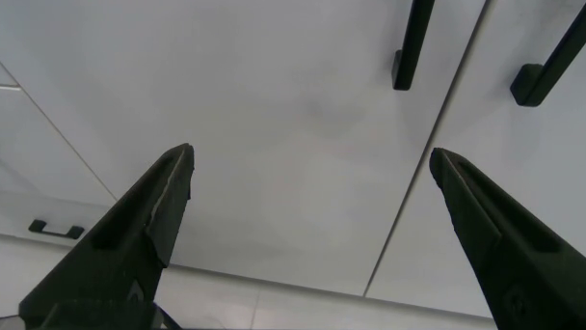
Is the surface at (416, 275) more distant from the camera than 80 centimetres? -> no
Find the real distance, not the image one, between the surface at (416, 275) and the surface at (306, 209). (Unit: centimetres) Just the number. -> 18.0
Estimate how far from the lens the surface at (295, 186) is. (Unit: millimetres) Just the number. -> 312
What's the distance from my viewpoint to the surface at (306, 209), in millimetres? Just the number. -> 337
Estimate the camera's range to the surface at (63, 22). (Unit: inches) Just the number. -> 8.8
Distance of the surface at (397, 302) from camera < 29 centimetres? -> no
